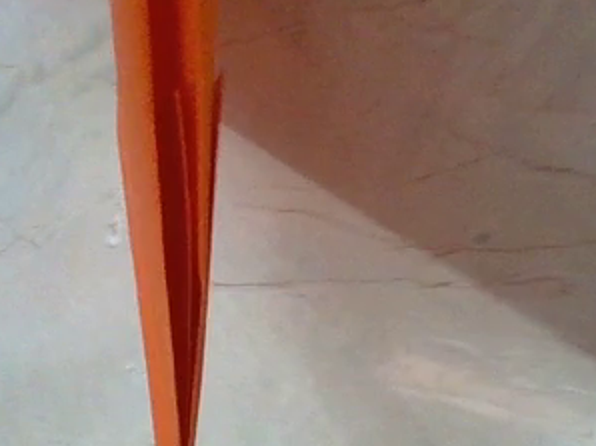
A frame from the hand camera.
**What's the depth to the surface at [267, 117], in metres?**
Maybe 0.153 m.

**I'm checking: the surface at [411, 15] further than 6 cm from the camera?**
Yep.

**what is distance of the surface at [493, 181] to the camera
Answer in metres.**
I'd estimate 0.126 m.

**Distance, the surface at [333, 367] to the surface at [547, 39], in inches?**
Roughly 2.8 in.

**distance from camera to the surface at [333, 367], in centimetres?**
Roughly 15.3 cm.

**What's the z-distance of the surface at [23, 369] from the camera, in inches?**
9.1 in from the camera.

